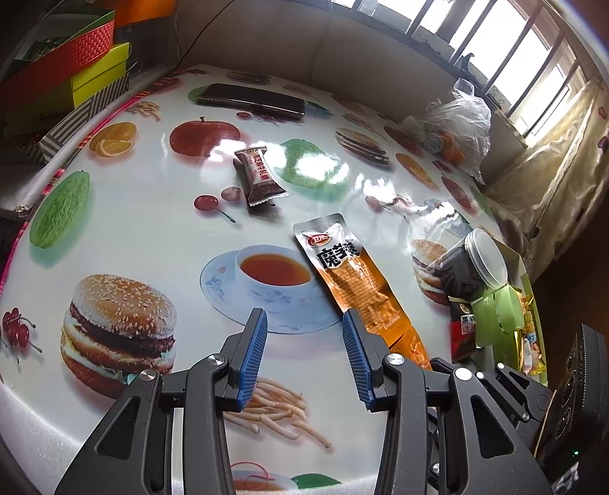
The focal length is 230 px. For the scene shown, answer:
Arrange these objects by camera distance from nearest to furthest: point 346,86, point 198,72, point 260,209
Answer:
1. point 260,209
2. point 198,72
3. point 346,86

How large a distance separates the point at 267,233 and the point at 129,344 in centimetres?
13.2

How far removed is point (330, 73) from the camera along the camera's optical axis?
1.348 ft

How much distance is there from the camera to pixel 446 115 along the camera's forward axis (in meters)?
0.362

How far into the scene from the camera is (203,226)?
6.64 inches

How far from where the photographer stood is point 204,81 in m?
0.304

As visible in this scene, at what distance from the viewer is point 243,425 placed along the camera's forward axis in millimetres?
111

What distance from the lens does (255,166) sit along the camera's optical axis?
19.5 cm

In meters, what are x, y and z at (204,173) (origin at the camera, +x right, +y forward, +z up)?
(-0.091, 0.196, 0.077)

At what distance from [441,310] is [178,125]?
0.360 m

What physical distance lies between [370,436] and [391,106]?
0.629m

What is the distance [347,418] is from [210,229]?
171 mm

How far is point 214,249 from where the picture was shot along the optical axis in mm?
162

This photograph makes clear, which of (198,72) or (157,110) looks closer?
(157,110)

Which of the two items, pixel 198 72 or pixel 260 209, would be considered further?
pixel 198 72

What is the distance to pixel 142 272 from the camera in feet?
0.442

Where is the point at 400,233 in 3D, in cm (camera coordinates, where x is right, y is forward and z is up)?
(10.7, 24.0, 2.4)
